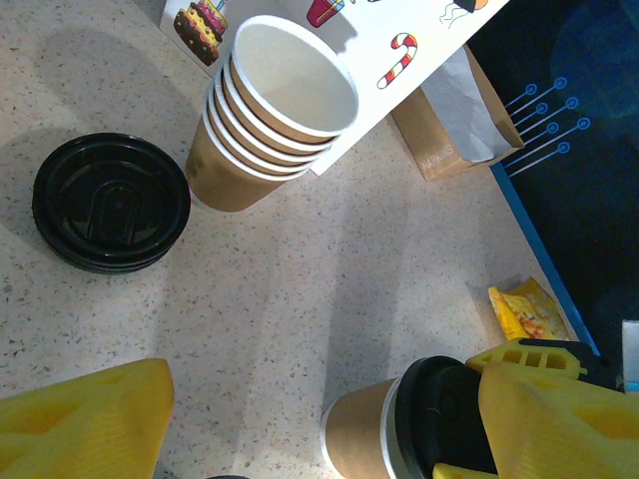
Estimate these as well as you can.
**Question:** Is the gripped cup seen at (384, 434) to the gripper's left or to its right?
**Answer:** right

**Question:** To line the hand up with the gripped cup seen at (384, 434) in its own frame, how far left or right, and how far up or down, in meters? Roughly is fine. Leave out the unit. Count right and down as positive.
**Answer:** 0.04, 0.14

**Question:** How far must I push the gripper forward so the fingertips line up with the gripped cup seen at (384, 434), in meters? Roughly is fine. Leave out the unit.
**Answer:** 0.09

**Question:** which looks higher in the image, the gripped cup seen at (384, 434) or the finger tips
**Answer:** the finger tips

